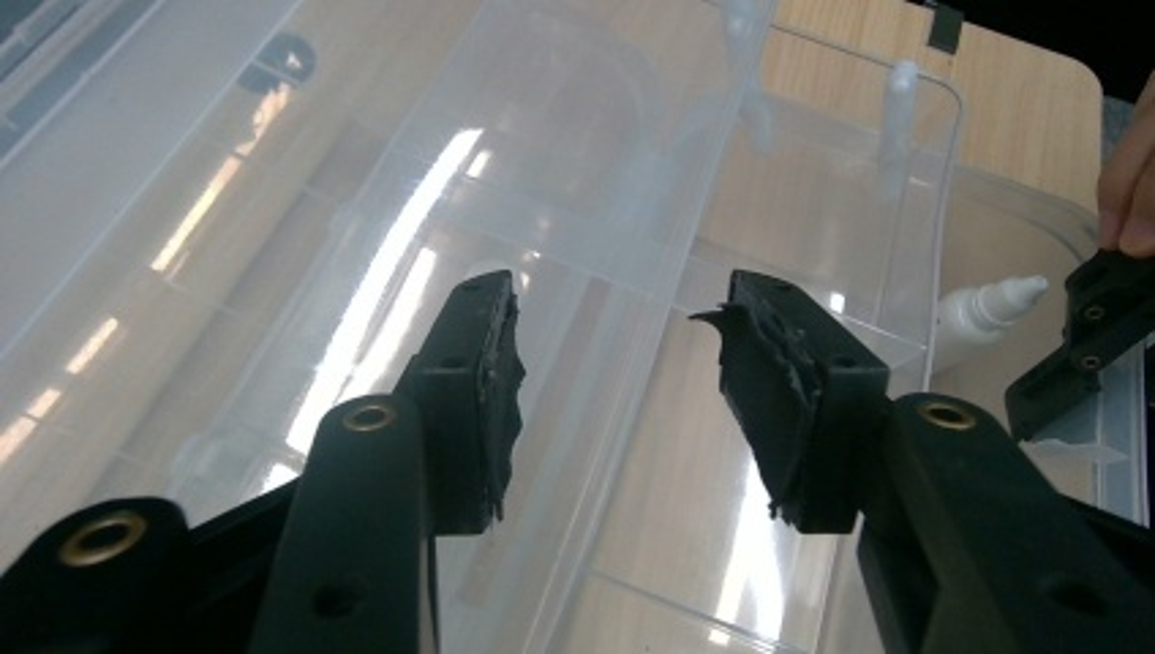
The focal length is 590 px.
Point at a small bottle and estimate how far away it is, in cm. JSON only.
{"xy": [979, 312], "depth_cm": 26.2}
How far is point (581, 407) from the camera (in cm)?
29.4
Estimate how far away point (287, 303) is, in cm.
30.2
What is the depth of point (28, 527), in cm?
25.3
